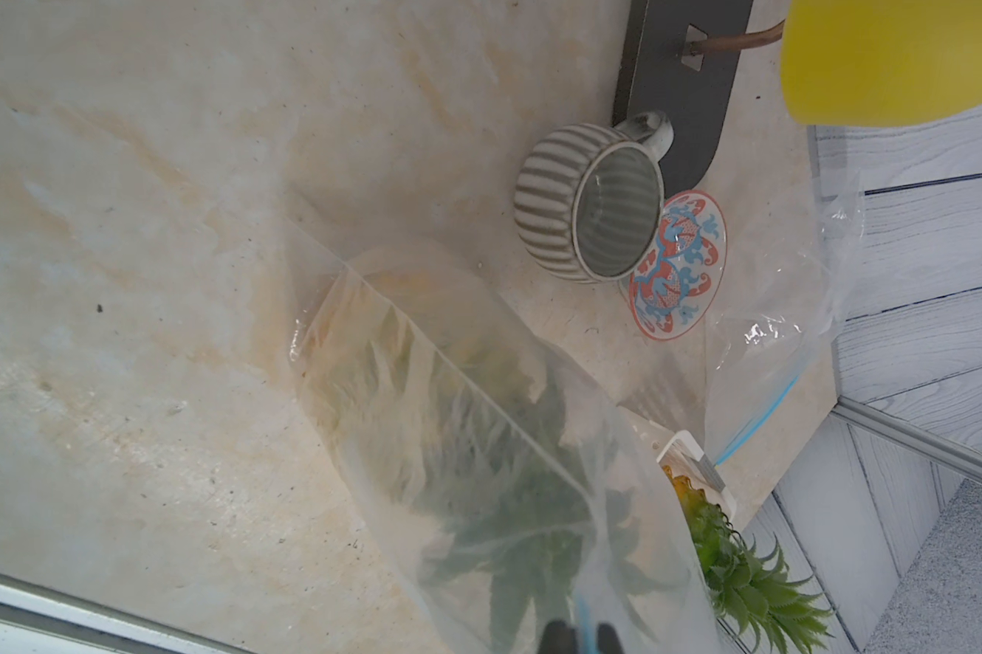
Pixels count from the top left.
Would a student be correct in claiming the camera is closer to the pineapple than to the striped mug?
Answer:
no
If this photo were flipped top to bottom, would the pineapple appear to the left or right of the striped mug?
Answer:
right
Poking the striped mug so it drifts away from the pineapple: right or left side, as the camera sees it?
Answer:
right
Adding atmospheric haze in post, where far objects fade toward gray, which of the pineapple or the striped mug would keep more of its original color?
Answer:
the striped mug
